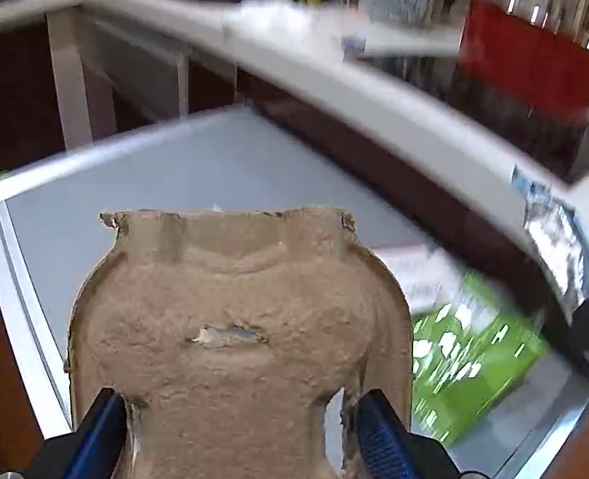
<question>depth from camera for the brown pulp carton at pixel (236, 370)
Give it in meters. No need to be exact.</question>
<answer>Depth: 0.10 m.</answer>
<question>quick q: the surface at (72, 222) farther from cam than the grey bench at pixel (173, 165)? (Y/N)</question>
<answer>N</answer>
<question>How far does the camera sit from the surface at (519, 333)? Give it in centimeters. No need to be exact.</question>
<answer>30 cm or so.</answer>
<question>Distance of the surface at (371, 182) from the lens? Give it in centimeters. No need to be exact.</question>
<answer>47 cm from the camera.</answer>
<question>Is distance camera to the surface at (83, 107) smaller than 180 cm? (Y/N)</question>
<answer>Y</answer>
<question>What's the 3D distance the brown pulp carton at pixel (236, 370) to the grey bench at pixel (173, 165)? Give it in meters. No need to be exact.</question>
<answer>Best guess: 0.41 m.</answer>
